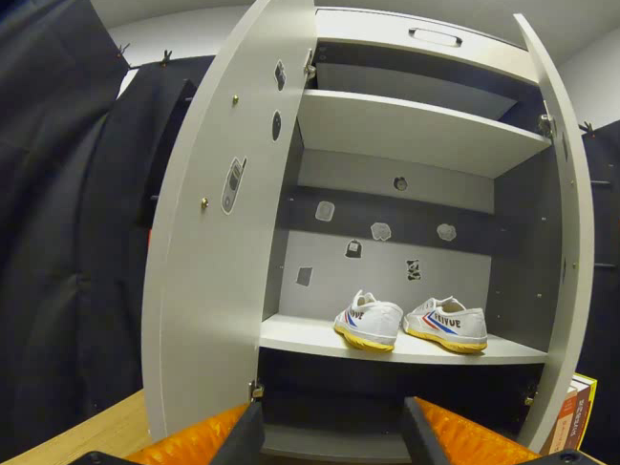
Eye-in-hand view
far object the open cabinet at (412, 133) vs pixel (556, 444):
The open cabinet at (412, 133).
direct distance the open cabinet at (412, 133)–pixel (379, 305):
41.0 cm.
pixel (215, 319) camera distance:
24.0 cm.
